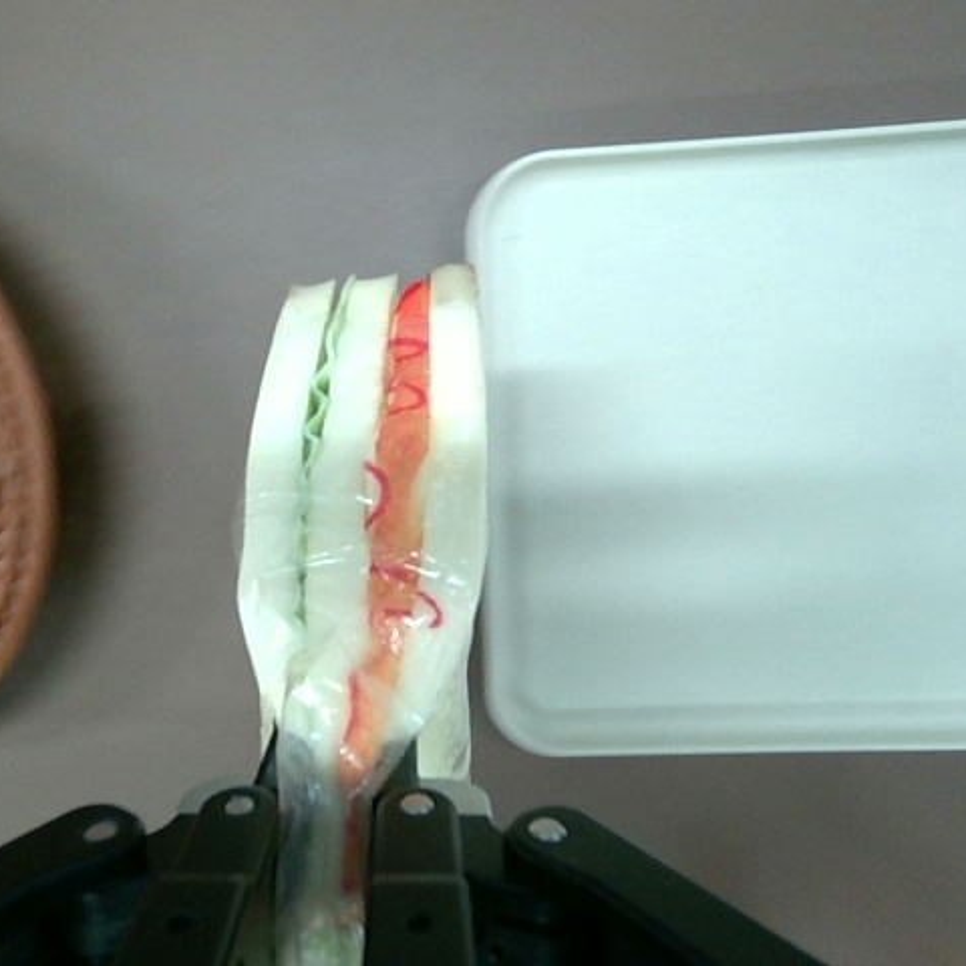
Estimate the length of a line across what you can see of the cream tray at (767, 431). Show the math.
Physical size ≈ 26.9 cm
Edges: (756, 138), (766, 751)
Size in pixels = √((766 − 756)² + (751 − 138)²) = 613 px
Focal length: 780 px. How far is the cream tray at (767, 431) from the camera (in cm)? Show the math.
Distance from the camera = focal length × physical size / size in pixels = 780 × 26.9 / 613 = 34.2 cm
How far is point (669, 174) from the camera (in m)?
0.320
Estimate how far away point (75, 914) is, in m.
0.101
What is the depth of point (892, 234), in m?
0.317
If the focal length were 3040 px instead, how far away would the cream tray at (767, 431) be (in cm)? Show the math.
Distance from the camera = focal length × physical size / size in pixels = 3040 × 26.9 / 613 = 133.4 cm
